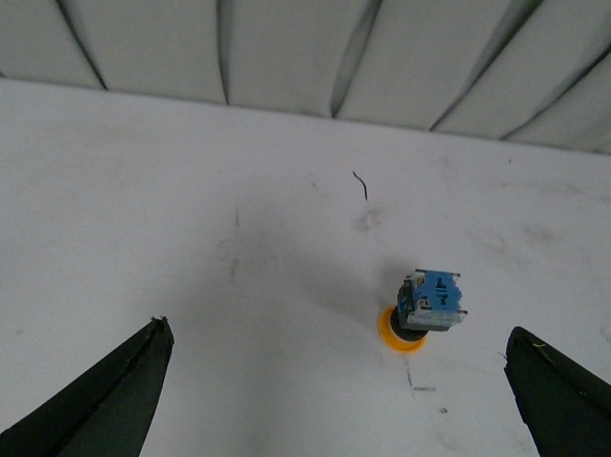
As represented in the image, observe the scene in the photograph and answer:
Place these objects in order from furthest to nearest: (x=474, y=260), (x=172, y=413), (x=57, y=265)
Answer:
(x=474, y=260) → (x=57, y=265) → (x=172, y=413)

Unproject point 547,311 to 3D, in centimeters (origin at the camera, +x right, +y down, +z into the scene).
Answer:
(21.2, 7.3, 36.4)

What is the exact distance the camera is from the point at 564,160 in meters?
0.48

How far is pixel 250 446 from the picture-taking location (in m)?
0.27

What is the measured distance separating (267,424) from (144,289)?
0.14m

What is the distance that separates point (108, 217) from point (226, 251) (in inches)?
4.13

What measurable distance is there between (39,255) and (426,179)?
35.7 cm

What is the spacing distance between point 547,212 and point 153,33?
415mm

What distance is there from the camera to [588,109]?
1.354ft

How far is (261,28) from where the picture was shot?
338 millimetres

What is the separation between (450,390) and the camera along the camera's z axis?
1.016ft

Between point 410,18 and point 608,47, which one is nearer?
point 410,18

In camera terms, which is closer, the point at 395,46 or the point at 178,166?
the point at 395,46

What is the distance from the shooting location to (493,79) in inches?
15.06

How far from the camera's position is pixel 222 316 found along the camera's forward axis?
0.31 meters

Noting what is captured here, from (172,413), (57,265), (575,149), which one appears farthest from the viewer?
(575,149)

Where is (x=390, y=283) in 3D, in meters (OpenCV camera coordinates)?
(0.072, 0.047, 0.353)

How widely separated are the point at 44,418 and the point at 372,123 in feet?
1.41

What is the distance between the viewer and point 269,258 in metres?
0.35

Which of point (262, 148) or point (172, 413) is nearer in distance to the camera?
point (172, 413)

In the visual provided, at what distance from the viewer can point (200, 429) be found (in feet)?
0.88

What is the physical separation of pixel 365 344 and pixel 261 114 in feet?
0.85

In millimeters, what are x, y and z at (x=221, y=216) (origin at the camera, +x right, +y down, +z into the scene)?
(-74, -11, 363)
